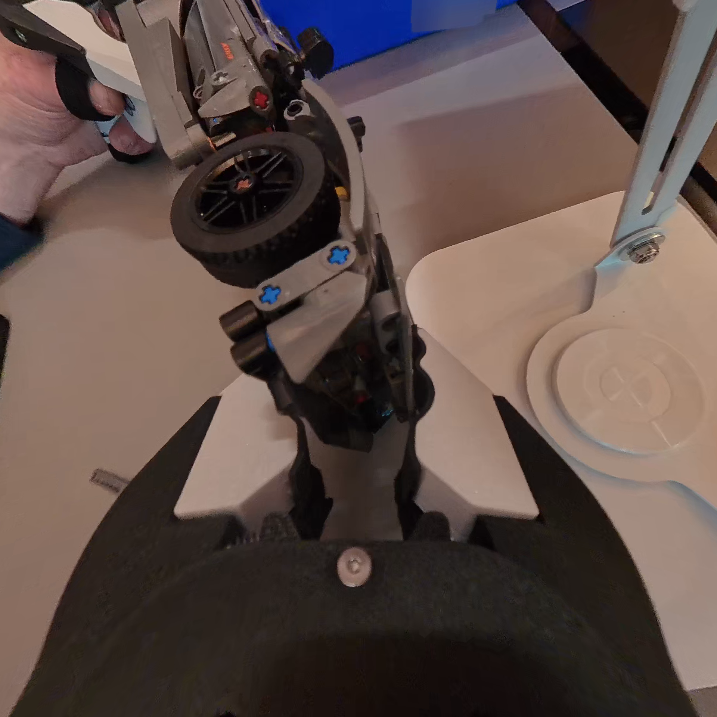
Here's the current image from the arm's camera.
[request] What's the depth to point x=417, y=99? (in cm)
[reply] 25.0 cm.
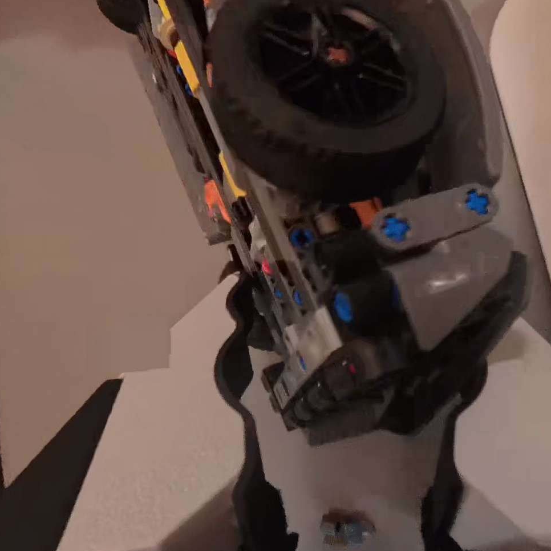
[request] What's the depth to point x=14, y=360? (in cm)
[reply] 30.7 cm.
